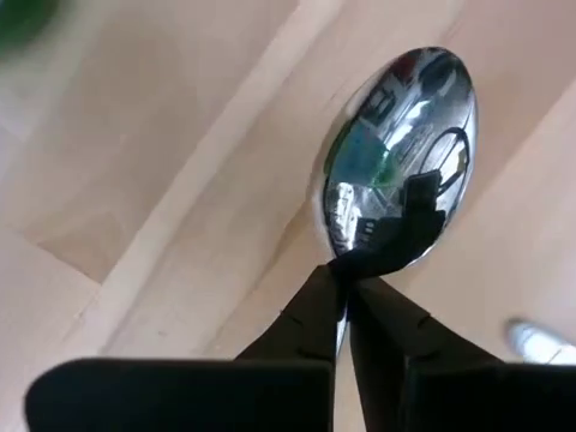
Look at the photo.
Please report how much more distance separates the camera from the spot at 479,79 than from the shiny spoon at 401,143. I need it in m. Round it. around 0.04 m
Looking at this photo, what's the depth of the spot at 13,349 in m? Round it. around 0.15 m
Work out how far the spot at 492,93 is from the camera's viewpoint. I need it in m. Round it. around 0.14 m
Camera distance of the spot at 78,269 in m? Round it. around 0.14 m
